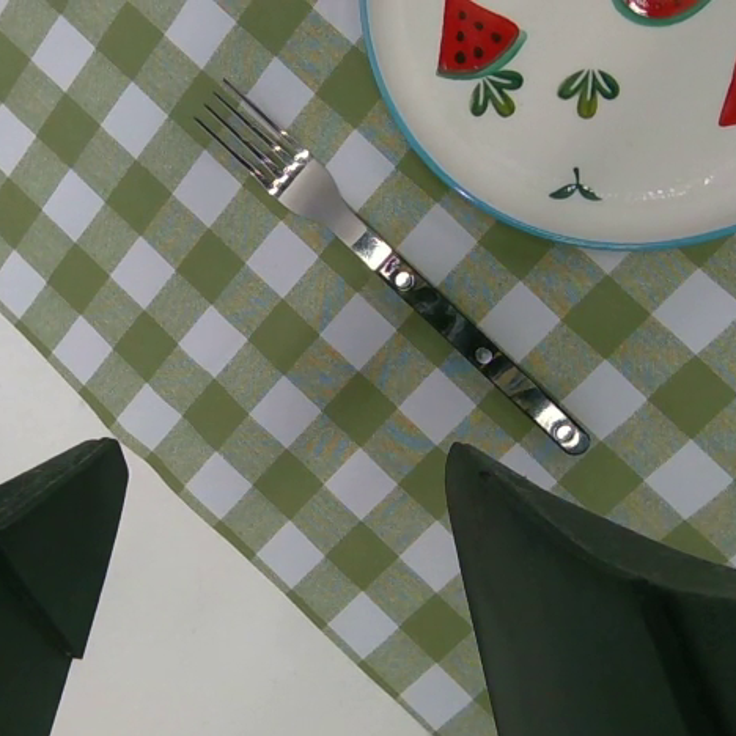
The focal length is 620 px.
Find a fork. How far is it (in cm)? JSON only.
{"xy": [285, 169], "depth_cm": 27.0}
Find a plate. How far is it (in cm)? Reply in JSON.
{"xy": [585, 137], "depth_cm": 23.8}
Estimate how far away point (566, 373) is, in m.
0.258
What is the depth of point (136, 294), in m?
0.294
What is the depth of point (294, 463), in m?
0.289
